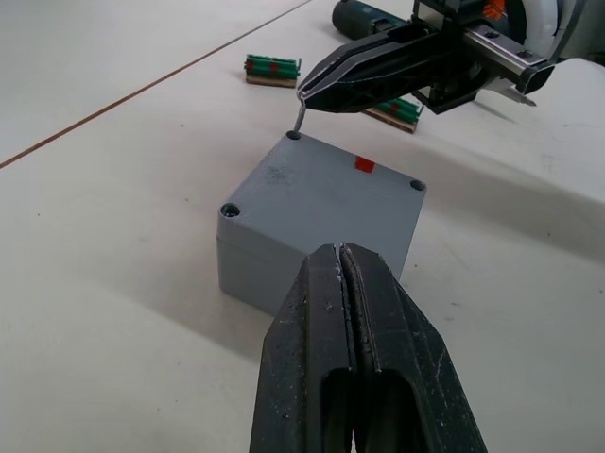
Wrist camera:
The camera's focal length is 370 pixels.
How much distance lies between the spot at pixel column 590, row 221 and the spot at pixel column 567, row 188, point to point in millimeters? 36
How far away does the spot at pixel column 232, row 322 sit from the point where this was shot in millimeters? 178
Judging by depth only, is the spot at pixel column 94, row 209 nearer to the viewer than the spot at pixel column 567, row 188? Yes
